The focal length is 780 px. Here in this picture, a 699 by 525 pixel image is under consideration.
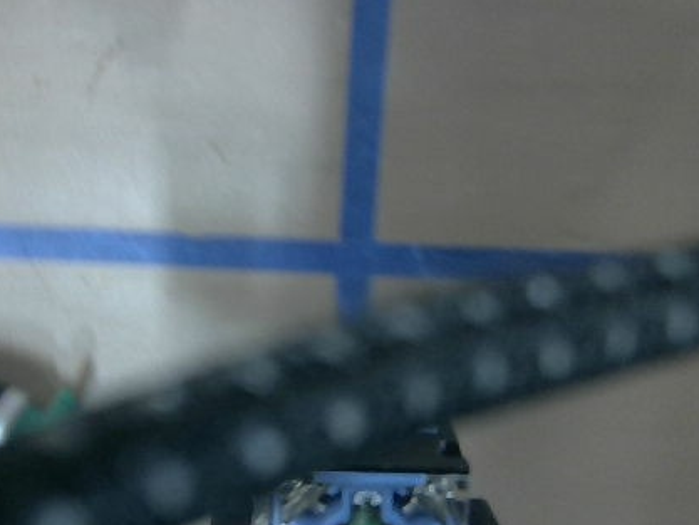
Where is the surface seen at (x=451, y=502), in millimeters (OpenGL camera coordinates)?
(16, -38, -125)

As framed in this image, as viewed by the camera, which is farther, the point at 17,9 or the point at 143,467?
the point at 17,9

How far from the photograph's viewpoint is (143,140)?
208 millimetres

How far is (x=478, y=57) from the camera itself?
0.695 ft

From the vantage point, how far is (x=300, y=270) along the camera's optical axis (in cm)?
22.0

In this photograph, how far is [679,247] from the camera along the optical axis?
0.756 feet

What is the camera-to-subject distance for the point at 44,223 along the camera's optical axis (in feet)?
0.690

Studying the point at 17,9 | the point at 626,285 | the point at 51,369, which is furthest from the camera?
the point at 51,369

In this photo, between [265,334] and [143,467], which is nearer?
[143,467]

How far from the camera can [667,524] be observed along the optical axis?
0.249 meters

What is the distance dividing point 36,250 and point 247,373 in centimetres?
10.6

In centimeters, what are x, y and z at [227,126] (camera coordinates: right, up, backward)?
(-3.3, 3.7, -21.0)

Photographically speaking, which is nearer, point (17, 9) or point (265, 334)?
point (17, 9)

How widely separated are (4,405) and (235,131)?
94mm

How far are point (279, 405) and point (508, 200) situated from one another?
114mm

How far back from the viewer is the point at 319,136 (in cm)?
21.2

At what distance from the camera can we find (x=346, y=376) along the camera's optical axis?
13.9 cm

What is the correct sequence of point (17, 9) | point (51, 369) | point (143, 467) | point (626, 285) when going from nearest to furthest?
point (143, 467) → point (626, 285) → point (17, 9) → point (51, 369)

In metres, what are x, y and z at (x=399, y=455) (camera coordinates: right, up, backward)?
(0.008, -0.032, -0.130)

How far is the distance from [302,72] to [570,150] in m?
0.077

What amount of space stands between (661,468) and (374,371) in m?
0.143

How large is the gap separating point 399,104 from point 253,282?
64 mm

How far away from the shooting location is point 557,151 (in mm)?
220
